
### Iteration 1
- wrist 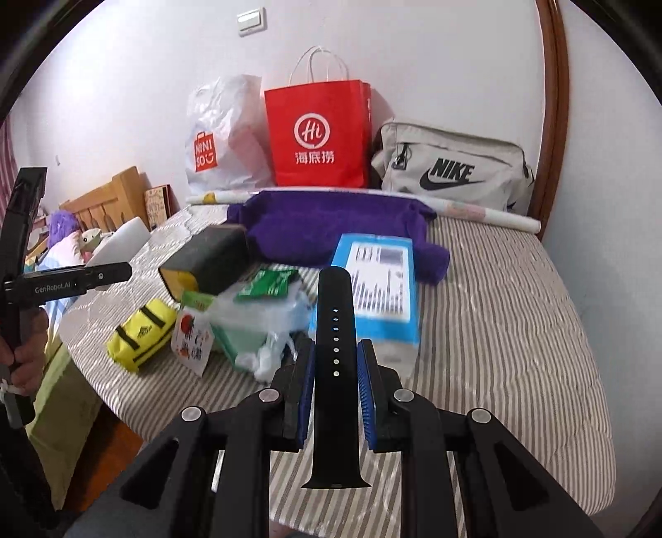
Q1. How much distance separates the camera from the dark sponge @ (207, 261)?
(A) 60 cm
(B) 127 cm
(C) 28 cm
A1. C

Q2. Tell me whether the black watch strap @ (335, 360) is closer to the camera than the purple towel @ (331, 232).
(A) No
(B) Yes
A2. B

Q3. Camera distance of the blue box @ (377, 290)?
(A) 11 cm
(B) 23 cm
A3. B


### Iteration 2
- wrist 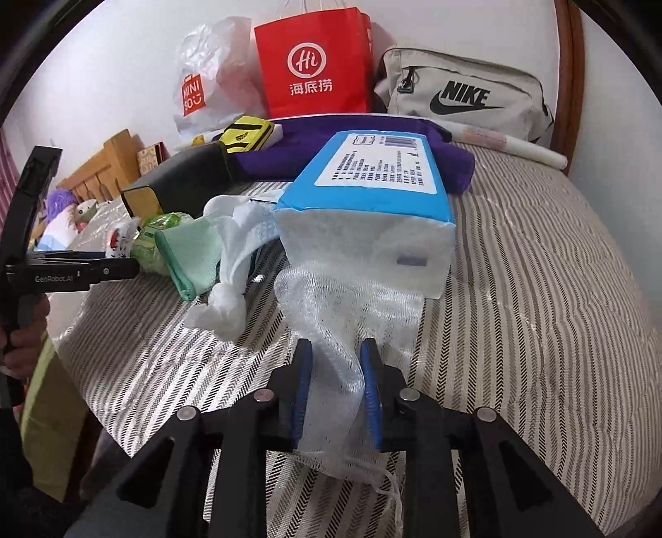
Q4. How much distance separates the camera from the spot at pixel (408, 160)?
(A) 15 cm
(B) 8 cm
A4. A

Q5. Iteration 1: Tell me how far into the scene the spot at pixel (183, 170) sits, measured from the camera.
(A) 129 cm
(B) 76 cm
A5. B


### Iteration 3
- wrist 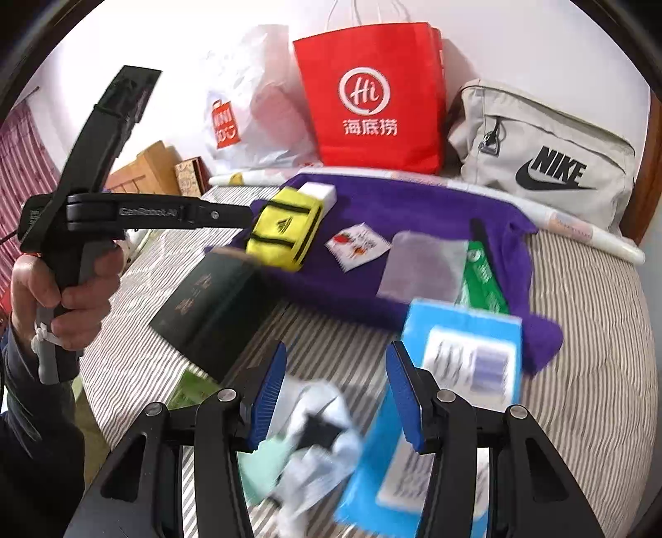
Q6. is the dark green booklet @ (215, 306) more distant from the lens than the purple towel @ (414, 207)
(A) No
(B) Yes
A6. A

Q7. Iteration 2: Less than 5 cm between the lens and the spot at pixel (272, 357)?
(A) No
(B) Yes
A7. A


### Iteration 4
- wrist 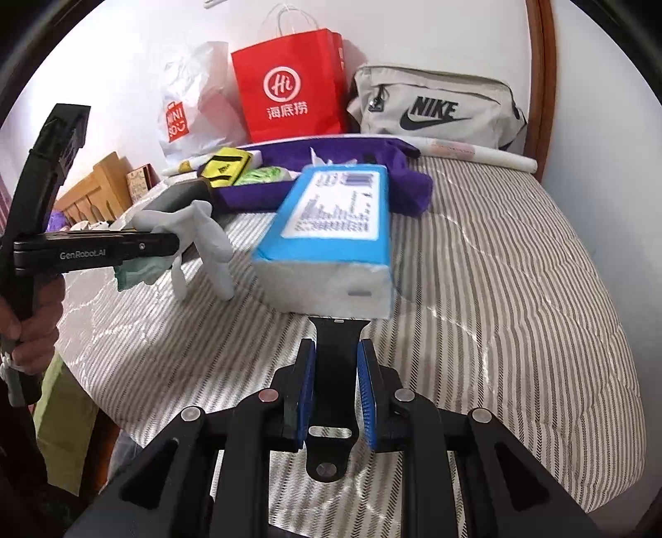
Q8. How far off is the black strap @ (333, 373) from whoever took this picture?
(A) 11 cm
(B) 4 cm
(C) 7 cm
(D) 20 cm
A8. A

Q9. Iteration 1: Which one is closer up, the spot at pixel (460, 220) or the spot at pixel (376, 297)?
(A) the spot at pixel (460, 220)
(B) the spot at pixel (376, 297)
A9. B

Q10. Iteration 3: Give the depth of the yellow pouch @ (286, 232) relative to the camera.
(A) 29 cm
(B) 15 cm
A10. A

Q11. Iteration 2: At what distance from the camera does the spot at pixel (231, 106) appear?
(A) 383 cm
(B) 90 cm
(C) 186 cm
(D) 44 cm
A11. D

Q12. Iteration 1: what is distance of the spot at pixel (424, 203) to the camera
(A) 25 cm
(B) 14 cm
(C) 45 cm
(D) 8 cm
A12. C

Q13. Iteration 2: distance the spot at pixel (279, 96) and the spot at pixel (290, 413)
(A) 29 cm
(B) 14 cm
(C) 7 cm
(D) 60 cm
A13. D

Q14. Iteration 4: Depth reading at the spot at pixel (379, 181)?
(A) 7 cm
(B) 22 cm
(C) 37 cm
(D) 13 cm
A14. B

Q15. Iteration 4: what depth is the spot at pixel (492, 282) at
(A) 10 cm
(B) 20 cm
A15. B

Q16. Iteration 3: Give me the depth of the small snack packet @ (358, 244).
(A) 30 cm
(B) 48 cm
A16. A

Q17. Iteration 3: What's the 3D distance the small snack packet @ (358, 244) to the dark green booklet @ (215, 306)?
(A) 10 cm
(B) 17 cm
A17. B

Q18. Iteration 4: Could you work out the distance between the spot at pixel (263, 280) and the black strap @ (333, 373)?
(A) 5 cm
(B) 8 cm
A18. B

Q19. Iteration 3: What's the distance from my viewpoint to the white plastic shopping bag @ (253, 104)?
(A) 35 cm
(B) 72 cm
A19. A

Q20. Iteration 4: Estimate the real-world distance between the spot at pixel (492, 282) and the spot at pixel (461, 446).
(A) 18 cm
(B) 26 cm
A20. A

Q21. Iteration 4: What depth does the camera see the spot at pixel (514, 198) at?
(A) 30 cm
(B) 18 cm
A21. A

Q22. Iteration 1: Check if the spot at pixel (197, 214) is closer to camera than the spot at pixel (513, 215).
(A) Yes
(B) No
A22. B

